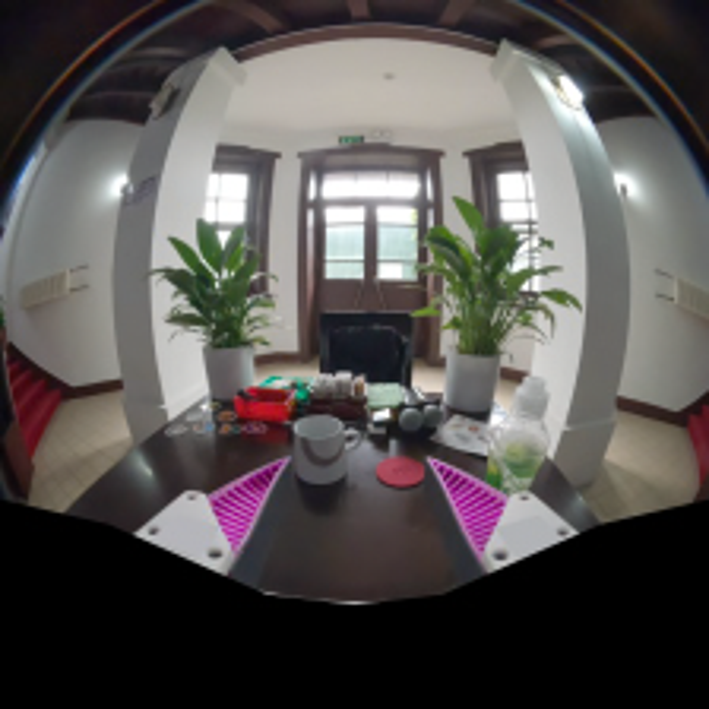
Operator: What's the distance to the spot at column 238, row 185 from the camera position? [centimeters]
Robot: 313.5 centimeters
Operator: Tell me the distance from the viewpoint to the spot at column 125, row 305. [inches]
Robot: 43.3 inches
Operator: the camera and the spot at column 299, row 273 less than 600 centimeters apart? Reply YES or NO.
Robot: YES
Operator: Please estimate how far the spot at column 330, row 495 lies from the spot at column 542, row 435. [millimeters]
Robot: 325 millimeters
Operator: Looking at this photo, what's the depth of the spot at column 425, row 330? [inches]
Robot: 153.6 inches
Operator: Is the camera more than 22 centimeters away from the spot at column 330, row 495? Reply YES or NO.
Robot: YES
